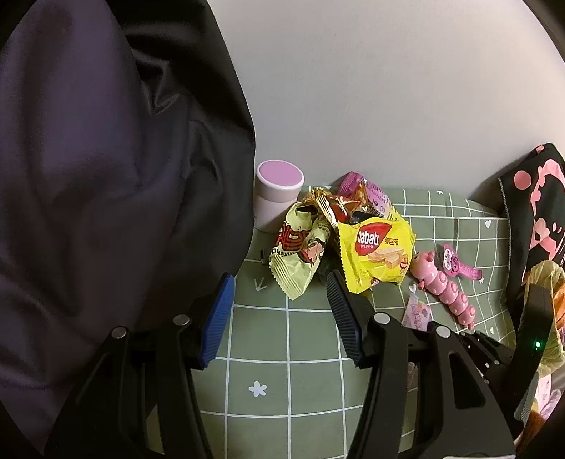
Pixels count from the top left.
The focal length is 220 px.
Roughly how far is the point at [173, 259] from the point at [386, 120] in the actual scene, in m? approx 0.264 m
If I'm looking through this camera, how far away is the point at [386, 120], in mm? I'd say 221 mm.
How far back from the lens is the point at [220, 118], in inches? 7.1 in from the camera.
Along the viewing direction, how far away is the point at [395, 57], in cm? 15.9 cm, roughly.
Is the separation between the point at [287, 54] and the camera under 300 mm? yes
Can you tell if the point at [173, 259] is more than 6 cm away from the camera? yes
